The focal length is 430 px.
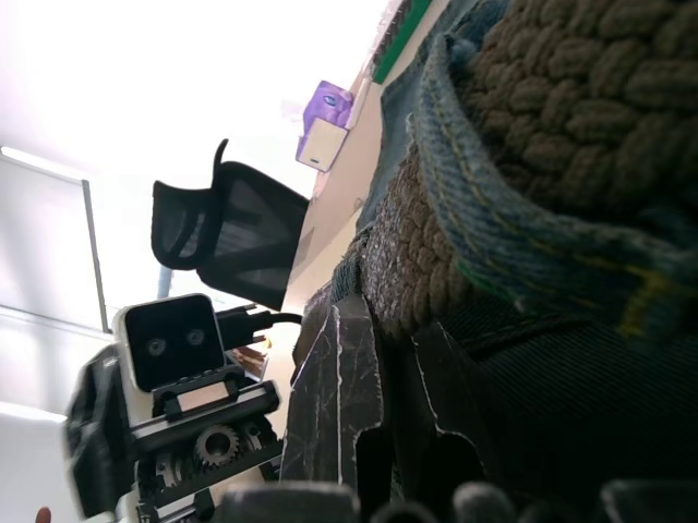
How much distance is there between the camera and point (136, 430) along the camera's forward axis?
152 millimetres

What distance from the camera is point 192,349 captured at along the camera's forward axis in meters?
0.192

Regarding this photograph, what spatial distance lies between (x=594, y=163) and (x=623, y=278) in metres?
0.013

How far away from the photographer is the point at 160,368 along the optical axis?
0.182 m

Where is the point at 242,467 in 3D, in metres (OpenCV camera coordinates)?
(-0.037, 0.071, 0.146)

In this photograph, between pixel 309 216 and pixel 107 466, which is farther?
pixel 309 216

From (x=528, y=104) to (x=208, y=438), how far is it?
153mm

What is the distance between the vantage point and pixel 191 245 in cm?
109.9

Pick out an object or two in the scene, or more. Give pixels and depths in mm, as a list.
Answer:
- woven strap (425, 250): 64 mm

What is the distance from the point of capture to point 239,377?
18.1 centimetres

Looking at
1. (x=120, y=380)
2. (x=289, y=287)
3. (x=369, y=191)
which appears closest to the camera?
(x=120, y=380)

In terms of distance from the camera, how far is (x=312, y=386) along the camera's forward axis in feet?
0.212

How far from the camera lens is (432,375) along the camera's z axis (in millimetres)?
64

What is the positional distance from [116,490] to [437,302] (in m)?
0.127

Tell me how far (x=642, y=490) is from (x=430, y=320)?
31 millimetres

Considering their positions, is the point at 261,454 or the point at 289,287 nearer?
the point at 261,454

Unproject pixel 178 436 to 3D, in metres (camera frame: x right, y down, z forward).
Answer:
(-0.062, 0.063, 0.152)

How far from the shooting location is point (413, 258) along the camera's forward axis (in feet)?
0.219
